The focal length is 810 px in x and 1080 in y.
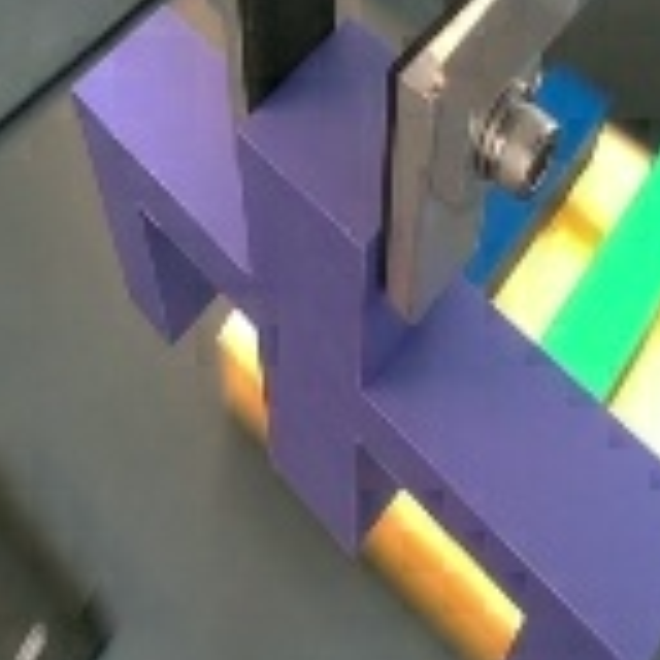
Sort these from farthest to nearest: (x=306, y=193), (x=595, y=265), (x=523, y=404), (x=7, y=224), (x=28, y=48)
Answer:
(x=28, y=48), (x=7, y=224), (x=595, y=265), (x=523, y=404), (x=306, y=193)

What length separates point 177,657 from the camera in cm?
39.8

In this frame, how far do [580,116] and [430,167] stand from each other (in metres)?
0.36

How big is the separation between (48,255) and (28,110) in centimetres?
10.1

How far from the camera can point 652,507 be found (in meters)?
0.15

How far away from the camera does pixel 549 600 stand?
0.484ft

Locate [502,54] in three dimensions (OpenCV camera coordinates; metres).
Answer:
(0.024, -0.029, 0.115)

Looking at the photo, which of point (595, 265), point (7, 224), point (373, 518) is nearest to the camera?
point (373, 518)

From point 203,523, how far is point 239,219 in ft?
0.88

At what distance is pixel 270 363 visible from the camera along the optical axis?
0.619 feet

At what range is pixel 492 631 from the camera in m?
0.37

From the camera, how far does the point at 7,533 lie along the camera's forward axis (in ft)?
1.36

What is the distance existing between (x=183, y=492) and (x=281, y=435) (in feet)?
0.80

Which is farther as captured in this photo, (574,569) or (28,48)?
(28,48)

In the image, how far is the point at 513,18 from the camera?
0.11 meters

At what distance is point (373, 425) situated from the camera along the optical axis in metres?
0.17

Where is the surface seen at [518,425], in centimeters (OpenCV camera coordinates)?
(3.7, 1.4, 16.1)

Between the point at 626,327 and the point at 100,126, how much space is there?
284mm

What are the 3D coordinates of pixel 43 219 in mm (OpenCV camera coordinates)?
(-185, -54, 516)

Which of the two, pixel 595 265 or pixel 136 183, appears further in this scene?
pixel 595 265

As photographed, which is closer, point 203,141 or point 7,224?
point 203,141

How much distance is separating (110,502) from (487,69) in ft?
1.19

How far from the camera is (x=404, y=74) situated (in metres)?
0.12
